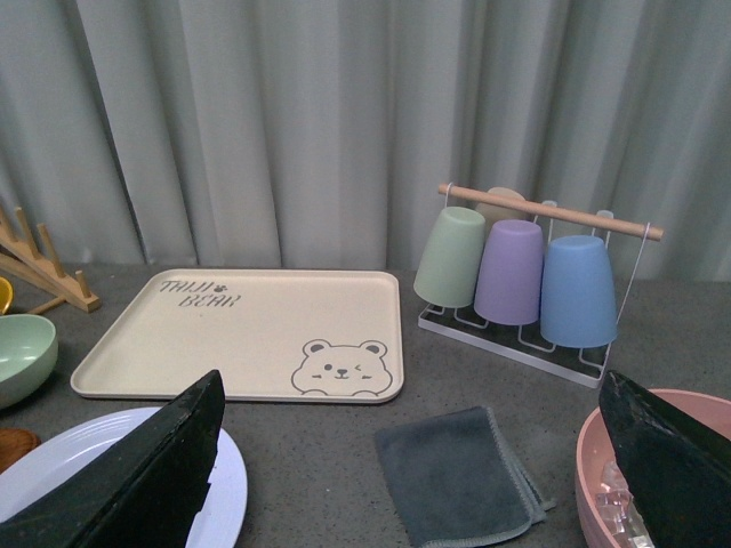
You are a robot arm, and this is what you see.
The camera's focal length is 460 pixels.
- is the gripper right of the grey cloth at (463,493)?
[A] Yes [B] No
- [B] No
- Moving the grey cloth at (463,493) toward the plate at (57,459): is that a move to the left or to the right in this view?
[A] left [B] right
- [A] left
- In the direction the gripper is pointing, would moving 12 in take the fingertips beyond the grey cloth at (463,493)?
[A] Yes [B] No
- [A] Yes
